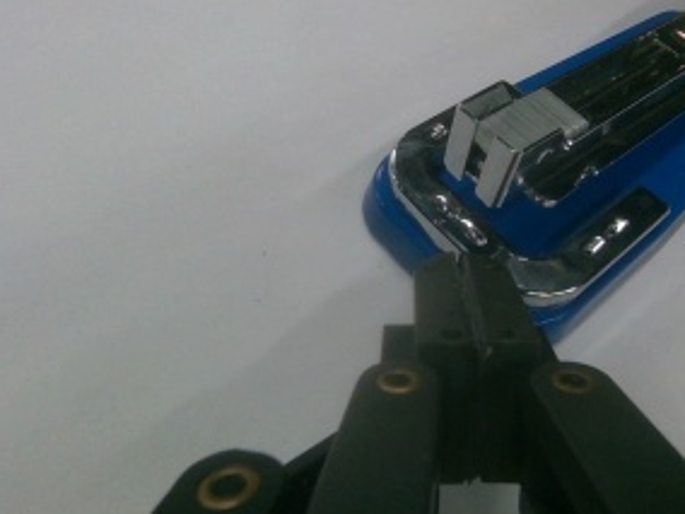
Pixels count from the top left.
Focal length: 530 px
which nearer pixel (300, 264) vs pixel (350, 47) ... Pixel (300, 264)
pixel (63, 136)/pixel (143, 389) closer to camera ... Pixel (143, 389)
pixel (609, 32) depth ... 16.9cm
